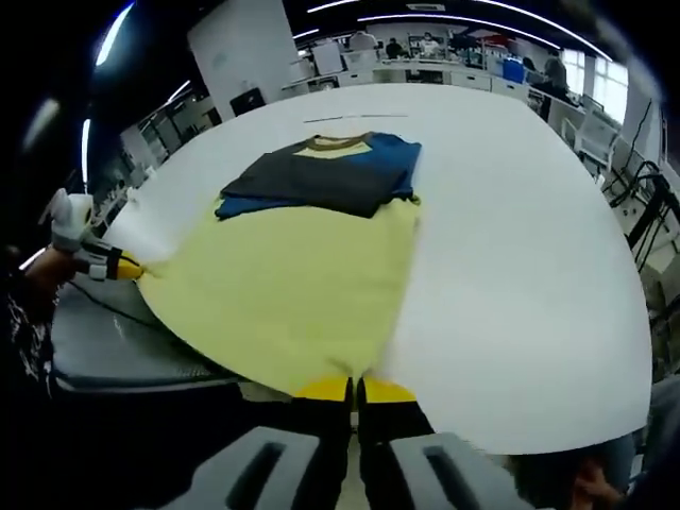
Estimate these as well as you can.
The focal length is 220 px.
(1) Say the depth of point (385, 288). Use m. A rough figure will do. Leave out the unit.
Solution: 0.18
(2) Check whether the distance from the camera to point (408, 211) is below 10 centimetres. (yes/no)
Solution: No
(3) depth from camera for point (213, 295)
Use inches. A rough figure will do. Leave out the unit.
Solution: 8
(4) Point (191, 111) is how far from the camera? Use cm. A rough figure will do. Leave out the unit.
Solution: 336
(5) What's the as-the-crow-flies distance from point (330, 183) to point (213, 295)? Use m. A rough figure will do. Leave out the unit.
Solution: 0.20
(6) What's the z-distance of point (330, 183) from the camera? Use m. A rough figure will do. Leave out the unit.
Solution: 0.28
